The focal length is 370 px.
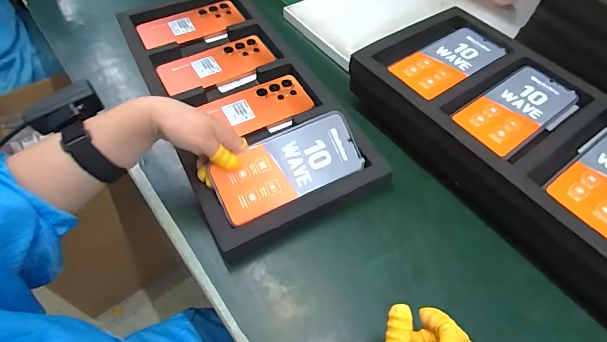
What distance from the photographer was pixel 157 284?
3.576 ft

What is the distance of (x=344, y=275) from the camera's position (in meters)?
0.396

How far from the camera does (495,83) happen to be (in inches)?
18.70

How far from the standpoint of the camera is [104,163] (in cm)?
37.6

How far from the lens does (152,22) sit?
625 millimetres

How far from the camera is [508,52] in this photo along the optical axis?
0.511 meters

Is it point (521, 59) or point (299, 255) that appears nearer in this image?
point (299, 255)

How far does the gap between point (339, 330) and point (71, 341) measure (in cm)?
22.8

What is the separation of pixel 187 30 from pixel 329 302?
0.493 meters

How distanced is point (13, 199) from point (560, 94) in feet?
1.975

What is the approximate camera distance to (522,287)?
38.5cm

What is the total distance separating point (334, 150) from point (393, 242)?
0.411 ft

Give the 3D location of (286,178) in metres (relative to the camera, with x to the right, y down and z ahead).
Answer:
(-0.019, 0.008, 0.425)

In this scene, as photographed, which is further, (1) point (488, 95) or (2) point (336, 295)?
(1) point (488, 95)

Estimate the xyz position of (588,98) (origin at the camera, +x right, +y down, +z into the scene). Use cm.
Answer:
(35.8, -9.0, 46.2)

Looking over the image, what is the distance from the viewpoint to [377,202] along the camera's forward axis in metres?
0.445

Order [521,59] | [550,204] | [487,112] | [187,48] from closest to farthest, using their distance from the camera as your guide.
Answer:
[550,204]
[487,112]
[521,59]
[187,48]

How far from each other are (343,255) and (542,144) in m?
0.253

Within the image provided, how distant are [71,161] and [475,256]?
430 mm

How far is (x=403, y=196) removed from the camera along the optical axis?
0.449 meters

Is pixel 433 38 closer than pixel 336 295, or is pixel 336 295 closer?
pixel 336 295

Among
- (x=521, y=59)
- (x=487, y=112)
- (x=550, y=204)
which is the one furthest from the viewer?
(x=521, y=59)

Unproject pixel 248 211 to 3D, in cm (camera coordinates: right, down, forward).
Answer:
(-6.2, 4.5, 41.3)
